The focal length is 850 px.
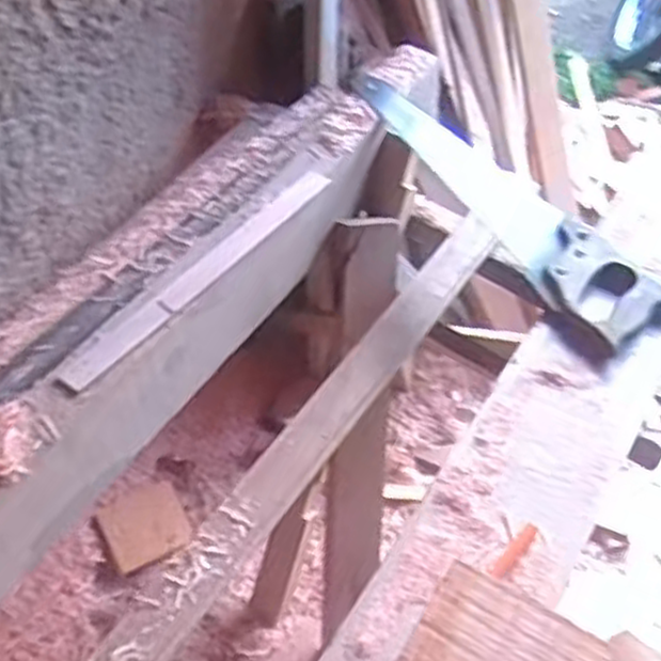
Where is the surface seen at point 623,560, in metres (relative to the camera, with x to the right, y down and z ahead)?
(0.504, 0.395, 1.470)

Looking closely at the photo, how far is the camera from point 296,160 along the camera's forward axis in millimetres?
1032

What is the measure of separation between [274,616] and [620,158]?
1.41 meters

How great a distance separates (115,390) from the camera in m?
0.81

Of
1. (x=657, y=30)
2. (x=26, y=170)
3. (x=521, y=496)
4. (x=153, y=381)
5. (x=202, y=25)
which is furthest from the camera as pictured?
(x=657, y=30)

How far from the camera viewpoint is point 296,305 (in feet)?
4.98

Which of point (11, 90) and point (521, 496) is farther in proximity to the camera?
point (11, 90)

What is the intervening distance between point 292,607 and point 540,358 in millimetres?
710

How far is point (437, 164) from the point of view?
3.471 feet

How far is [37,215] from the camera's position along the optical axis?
1.04 m

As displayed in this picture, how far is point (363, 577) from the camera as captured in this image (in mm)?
1185

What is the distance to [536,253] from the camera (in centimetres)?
96.9

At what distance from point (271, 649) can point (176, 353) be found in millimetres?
633

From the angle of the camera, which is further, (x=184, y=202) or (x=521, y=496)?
(x=184, y=202)

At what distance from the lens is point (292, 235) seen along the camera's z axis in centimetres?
100.0

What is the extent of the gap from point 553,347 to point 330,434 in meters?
0.25

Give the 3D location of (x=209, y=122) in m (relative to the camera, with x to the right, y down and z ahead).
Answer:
(-0.180, -0.310, 1.260)

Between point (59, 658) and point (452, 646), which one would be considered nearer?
point (452, 646)

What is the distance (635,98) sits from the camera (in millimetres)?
2583

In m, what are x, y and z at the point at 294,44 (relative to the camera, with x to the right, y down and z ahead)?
(-0.055, -0.434, 1.276)

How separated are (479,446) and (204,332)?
317 mm

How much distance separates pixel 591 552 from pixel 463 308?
48.6cm

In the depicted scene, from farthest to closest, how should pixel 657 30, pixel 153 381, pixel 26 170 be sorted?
pixel 657 30
pixel 26 170
pixel 153 381
